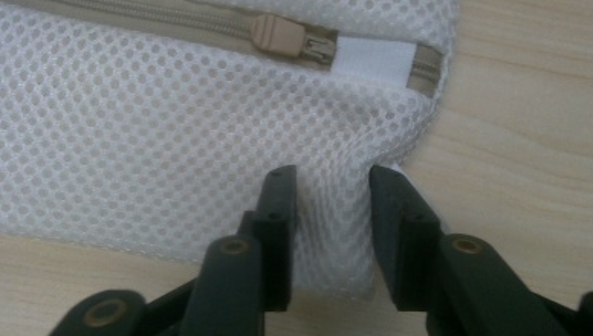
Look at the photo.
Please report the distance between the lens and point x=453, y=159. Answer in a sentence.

Point x=453, y=159 has a depth from the camera of 120 millimeters.

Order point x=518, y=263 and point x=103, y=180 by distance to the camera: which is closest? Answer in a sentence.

Of point x=103, y=180 and point x=518, y=263, the one nearer the lens is point x=103, y=180.

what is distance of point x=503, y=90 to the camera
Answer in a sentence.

Measured from the camera, point x=503, y=90 is 117 millimeters away.

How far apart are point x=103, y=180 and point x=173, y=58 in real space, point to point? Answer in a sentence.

Between point x=103, y=180 and point x=173, y=58, the distance is 42 millimeters.

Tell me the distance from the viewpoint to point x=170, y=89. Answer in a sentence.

The estimated depth of point x=170, y=89 from the camera is 94 millimeters.

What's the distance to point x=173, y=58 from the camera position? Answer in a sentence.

The distance from the camera to point x=173, y=58 is 93 millimeters.

